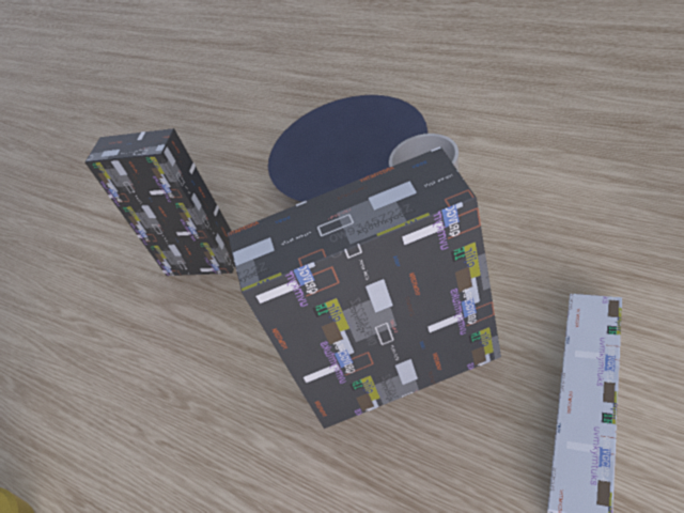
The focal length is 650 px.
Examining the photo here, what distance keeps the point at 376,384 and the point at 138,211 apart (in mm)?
309

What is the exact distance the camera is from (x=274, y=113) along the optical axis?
917mm

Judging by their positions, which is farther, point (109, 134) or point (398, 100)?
point (109, 134)

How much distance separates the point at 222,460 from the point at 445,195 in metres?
0.31

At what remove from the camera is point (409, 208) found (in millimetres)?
440

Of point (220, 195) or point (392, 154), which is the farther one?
point (220, 195)

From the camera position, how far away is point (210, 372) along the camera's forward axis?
25.43 inches

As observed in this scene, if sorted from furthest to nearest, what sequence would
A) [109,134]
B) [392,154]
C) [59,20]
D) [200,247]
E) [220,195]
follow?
1. [59,20]
2. [109,134]
3. [220,195]
4. [200,247]
5. [392,154]

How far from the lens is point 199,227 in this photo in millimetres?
675

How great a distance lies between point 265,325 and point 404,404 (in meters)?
0.17

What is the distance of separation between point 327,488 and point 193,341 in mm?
226

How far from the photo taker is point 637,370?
1.747ft

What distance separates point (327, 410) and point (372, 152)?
0.36 metres

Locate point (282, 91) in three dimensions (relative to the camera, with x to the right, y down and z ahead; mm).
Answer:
(-86, -240, 950)

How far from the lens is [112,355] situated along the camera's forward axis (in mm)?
695

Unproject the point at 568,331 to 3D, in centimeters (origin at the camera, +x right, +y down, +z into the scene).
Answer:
(18.3, 6.1, 53.0)

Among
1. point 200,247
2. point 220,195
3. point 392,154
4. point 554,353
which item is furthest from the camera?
point 220,195

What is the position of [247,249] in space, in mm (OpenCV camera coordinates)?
(-66, -5, 455)

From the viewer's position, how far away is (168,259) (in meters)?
0.73

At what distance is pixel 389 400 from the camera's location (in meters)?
0.57

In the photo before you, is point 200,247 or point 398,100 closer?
point 200,247

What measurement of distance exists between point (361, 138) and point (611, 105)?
0.965 ft

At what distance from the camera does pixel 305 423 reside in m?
0.58
